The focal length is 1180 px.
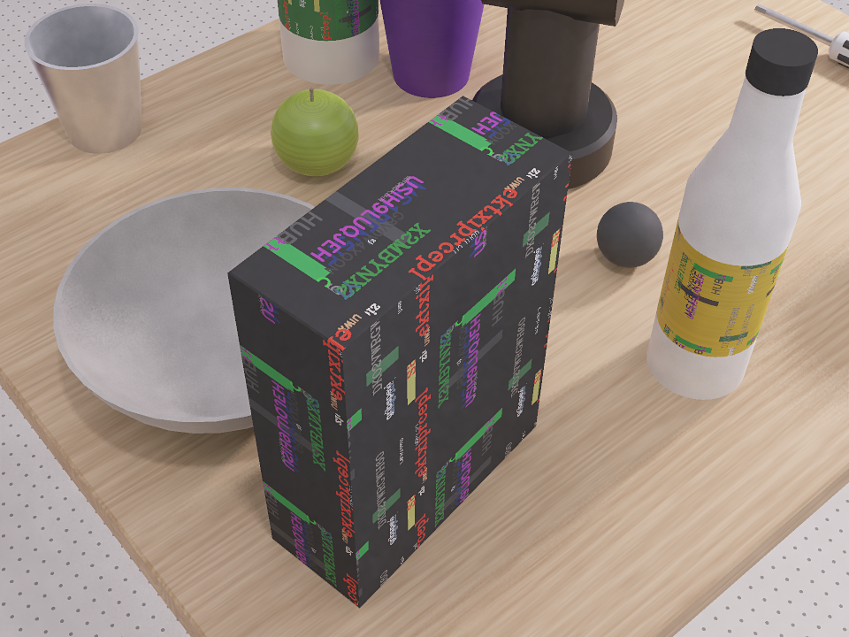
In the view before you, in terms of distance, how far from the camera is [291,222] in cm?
74.1

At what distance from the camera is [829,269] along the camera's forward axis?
2.545ft

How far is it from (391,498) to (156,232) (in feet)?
0.879

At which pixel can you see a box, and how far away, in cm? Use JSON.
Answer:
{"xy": [401, 341], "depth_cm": 49.1}

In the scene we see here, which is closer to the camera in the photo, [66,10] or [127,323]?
[127,323]

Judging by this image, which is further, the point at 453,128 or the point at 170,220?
the point at 170,220

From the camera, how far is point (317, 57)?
883 millimetres

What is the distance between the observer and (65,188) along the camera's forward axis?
82.1 cm

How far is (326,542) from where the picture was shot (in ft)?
1.923

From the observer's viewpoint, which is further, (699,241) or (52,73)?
(52,73)

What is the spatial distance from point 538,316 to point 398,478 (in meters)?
0.111

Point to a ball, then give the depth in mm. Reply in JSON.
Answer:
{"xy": [630, 234], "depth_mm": 744}

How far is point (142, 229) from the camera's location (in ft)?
2.405

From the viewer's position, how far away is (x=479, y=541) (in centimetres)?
63.8

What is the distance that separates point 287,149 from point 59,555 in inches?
37.68

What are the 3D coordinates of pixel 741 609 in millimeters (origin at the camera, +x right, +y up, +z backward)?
(409, -374, -1516)

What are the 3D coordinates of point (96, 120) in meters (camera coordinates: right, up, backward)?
(-0.228, 0.137, -0.818)

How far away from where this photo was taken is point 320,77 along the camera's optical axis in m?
0.897

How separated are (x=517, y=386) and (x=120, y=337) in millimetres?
250
